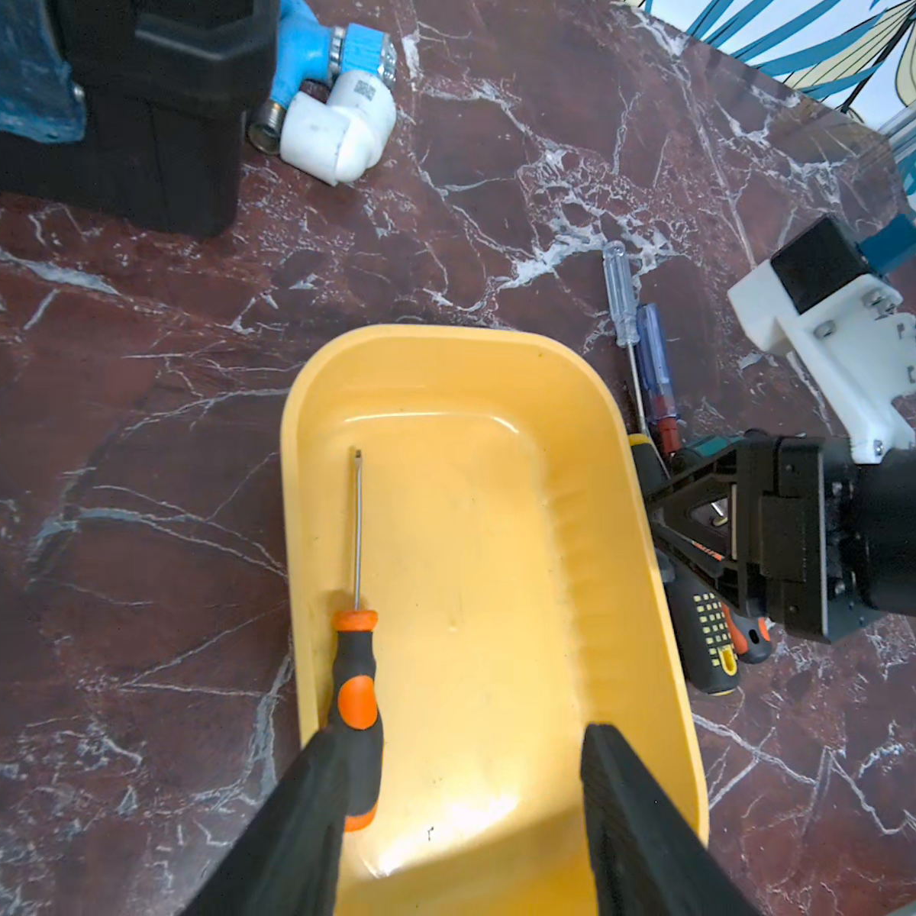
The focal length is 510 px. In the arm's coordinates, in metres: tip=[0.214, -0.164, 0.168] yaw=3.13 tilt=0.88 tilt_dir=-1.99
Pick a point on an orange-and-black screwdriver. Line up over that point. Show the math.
Orange-and-black screwdriver: at (355, 717)
Spot straight below the gripper: (313, 683)
Offset right in the picture ≈ 0.014 m
Offset up in the picture ≈ -0.012 m
Picture right, in the arm's axes = (cos(yaw), sin(yaw)) = (cos(3.13), sin(3.13)) = (-1.000, 0.012)
Picture up, in the arm's axes = (-sin(yaw), cos(yaw)) = (-0.012, -1.000)
Move = offset right × picture right + offset up × picture up = 0.014 × (-1.000, 0.012) + (-0.012) × (-0.012, -1.000) = (-0.014, 0.012) m
Target = tip + move = (0.214, -0.164) + (-0.014, 0.012) = (0.200, -0.152) m
Distance to move = √((-0.014)² + 0.012²) = 0.018 m
Lined up before the move (within 0.02 m)? 0.018 < 0.02, so yes
